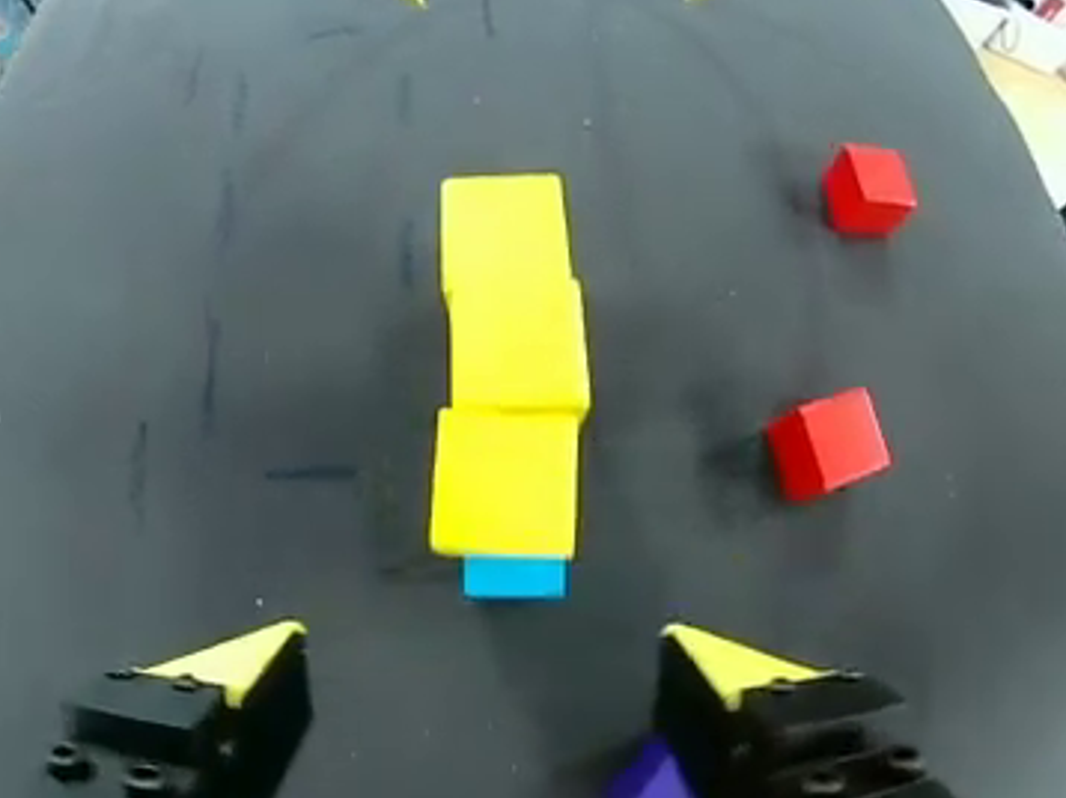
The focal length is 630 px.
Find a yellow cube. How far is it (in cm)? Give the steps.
Pixel: (501, 463)
Edge pixels: (434, 481), (577, 485)
Span in the image = √((577 - 434)² + (485 - 481)²) = 143 px
Actual span ≈ 3.0 cm
Depth = focal length · actual span / span in the image = 630 · 3.0 / 143 = 13.2 cm
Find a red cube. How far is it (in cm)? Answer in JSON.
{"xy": [826, 445], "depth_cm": 18.9}
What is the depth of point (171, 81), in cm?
28.7
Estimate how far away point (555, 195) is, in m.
0.15
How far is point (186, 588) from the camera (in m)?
0.21
